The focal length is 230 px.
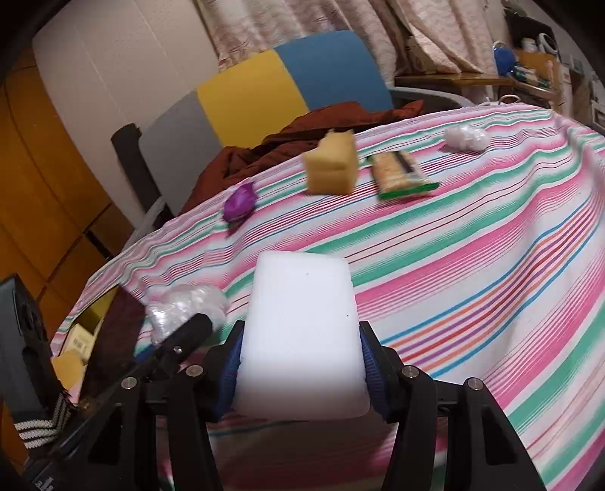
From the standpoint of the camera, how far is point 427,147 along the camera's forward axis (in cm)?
25.7

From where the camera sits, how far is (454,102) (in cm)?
43.9

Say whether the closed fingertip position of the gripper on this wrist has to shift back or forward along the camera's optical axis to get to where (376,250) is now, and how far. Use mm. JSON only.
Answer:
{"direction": "forward", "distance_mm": 40}

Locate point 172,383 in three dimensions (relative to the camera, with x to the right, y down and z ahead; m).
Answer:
(-0.043, 0.040, 0.062)

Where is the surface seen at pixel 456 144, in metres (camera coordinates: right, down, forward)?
(0.199, -0.155, 0.220)

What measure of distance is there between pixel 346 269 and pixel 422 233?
76 mm

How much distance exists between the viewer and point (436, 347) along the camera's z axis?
0.338 ft

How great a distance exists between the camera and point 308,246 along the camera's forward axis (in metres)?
0.203

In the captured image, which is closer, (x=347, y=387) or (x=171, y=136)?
(x=347, y=387)

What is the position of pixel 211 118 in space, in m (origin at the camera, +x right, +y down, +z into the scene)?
(-0.364, -0.593, 0.760)

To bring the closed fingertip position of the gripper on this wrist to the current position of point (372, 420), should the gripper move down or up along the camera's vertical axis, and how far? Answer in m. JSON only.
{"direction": "down", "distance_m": 0.039}

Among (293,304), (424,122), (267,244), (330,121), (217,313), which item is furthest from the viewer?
(330,121)

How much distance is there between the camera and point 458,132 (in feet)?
0.679

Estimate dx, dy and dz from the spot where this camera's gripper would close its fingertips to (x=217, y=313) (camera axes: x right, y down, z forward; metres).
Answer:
(-0.065, 0.001, 0.037)

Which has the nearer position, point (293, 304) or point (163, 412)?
point (163, 412)

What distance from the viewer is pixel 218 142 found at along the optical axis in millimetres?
813

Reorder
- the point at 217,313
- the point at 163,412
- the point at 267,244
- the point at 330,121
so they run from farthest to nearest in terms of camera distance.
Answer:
the point at 330,121 → the point at 267,244 → the point at 217,313 → the point at 163,412

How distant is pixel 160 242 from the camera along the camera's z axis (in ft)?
1.258

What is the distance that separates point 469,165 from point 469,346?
0.217 m

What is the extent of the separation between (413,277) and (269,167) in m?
0.438

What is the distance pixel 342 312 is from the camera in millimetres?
113

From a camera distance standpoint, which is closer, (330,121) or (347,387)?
(347,387)

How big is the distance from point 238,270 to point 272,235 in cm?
4.9

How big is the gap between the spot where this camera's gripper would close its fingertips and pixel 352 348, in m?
0.038

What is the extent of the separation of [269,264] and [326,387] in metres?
0.074

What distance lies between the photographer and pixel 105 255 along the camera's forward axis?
93.5 cm

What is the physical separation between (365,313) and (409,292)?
3.1cm
